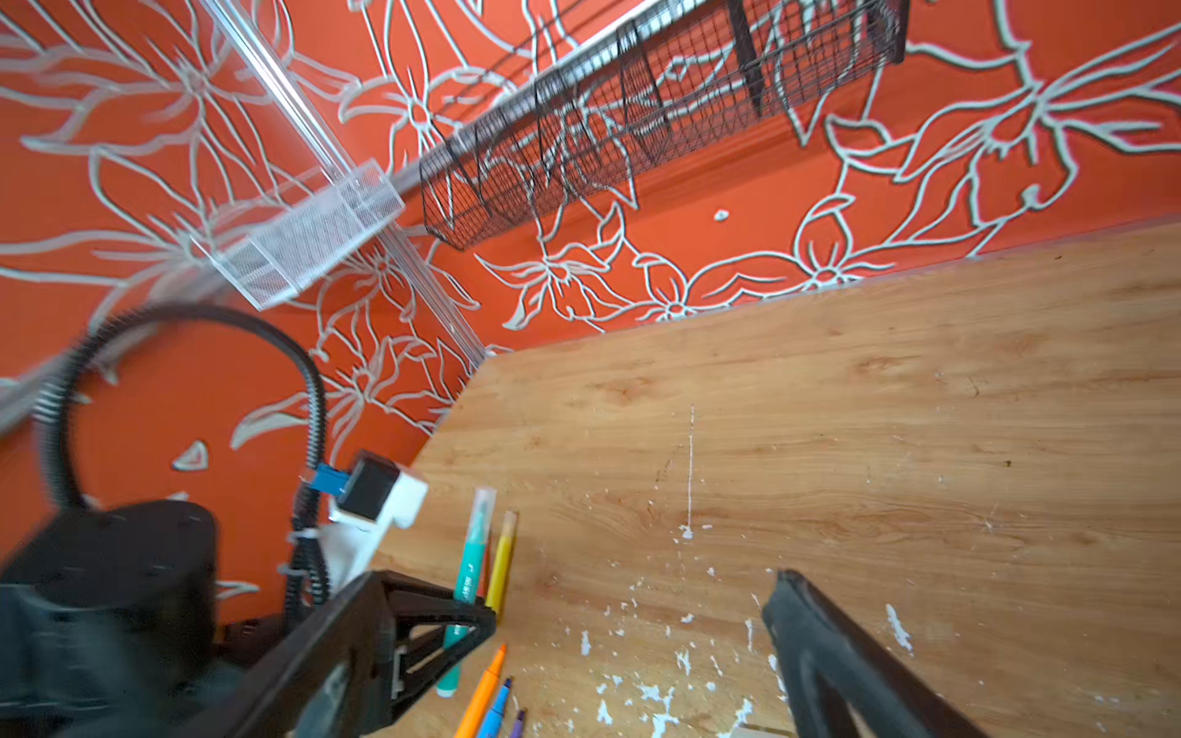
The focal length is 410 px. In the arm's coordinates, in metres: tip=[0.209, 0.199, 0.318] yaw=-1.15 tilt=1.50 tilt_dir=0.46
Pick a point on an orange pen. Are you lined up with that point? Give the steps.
Orange pen: pixel (489, 680)
Where the gripper would land if lowered straight down: below the picture
Offset right in the picture ~ -0.256 m
Offset up in the picture ~ 0.135 m
Picture right, in the arm's axes = (cos(yaw), sin(yaw)) = (cos(-1.15), sin(-1.15)) = (0.408, -0.913)
Picture up, in the arm's axes = (-sin(yaw), cos(yaw)) = (0.913, 0.408)
Move = offset right * picture right + offset up * picture up = -0.256 * (0.408, -0.913) + 0.135 * (0.913, 0.408) = (0.019, 0.289) m
Target = tip + move = (0.209, 0.199) + (0.019, 0.289) = (0.228, 0.488) m
Distance to move = sqrt(0.019**2 + 0.289**2) = 0.290 m
Lined up (within 0.02 m)? 0.290 >= 0.02, so no
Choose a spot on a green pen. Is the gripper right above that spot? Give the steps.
Green pen: pixel (449, 690)
Where the gripper would land if lowered straight down: below the picture
Offset right in the picture ~ -0.195 m
Offset up in the picture ~ 0.078 m
Picture right, in the arm's axes = (cos(yaw), sin(yaw)) = (cos(-1.15), sin(-1.15)) = (0.408, -0.913)
Picture up, in the arm's axes = (-sin(yaw), cos(yaw)) = (0.913, 0.408)
Move = offset right * picture right + offset up * picture up = -0.195 * (0.408, -0.913) + 0.078 * (0.913, 0.408) = (-0.008, 0.210) m
Target = tip + move = (0.209, 0.199) + (-0.008, 0.210) = (0.201, 0.409) m
Distance to move = sqrt((-0.008)**2 + 0.210**2) = 0.210 m
Lined up (within 0.02 m)? 0.210 >= 0.02, so no
